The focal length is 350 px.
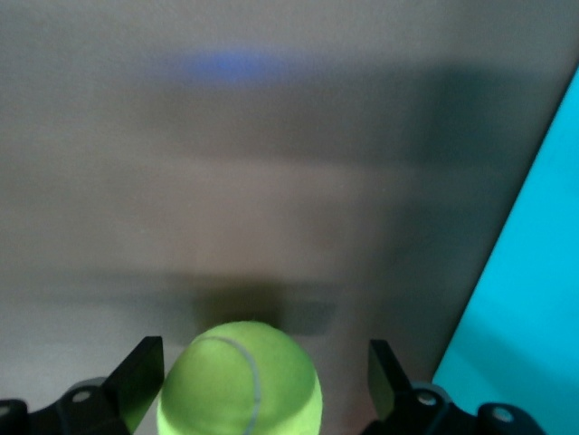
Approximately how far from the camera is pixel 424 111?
5.01 inches

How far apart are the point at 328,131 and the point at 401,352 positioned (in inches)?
5.12

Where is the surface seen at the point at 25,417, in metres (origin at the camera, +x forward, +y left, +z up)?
(0.102, 0.078, -0.058)

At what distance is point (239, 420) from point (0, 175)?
11.6 cm

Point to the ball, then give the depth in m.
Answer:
(239, 381), 0.123 m

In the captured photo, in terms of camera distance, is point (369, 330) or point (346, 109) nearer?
point (346, 109)

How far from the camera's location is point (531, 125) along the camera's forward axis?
5.30 inches

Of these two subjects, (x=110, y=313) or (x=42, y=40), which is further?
(x=110, y=313)

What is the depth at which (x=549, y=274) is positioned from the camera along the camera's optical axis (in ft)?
0.415

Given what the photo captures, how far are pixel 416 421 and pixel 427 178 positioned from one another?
0.087 metres

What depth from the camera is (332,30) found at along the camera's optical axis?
0.110 m

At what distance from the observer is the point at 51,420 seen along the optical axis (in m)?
0.099

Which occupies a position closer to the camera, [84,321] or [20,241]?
[20,241]

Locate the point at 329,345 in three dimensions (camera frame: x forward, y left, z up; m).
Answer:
(0.180, -0.020, -0.065)

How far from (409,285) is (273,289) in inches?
2.56

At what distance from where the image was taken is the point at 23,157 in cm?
11.7

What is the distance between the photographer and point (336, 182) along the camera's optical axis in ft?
0.447

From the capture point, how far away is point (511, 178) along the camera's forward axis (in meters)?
0.145
